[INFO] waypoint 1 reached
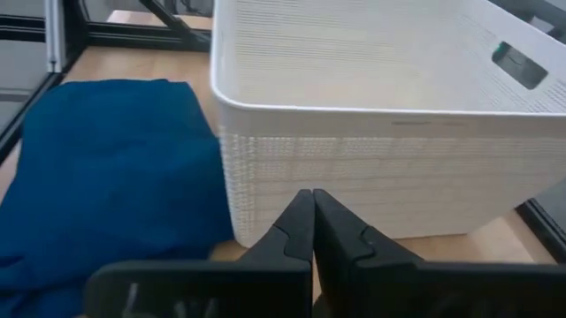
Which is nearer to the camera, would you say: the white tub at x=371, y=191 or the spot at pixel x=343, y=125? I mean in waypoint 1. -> the spot at pixel x=343, y=125
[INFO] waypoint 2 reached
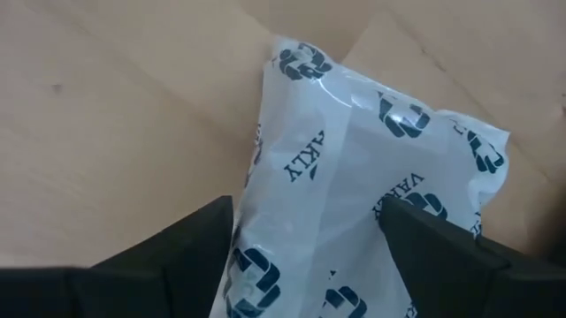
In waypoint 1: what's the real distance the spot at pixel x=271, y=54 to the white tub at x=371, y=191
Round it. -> 28 cm
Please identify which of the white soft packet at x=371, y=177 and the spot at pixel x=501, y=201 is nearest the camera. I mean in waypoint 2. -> the white soft packet at x=371, y=177
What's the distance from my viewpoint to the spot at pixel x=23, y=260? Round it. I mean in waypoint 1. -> 24 cm
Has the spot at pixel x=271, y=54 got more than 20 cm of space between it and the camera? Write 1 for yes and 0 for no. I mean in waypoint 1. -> 1
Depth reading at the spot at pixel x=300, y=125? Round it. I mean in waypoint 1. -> 18 cm
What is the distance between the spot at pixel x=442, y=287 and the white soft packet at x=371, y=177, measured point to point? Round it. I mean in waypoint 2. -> 4 cm
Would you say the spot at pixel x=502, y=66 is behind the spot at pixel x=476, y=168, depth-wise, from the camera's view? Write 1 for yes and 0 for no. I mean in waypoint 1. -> 1
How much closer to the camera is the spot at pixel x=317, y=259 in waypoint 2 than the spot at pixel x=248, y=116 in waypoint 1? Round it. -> 8 cm
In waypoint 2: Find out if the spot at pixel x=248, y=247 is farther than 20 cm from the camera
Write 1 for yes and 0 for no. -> 0
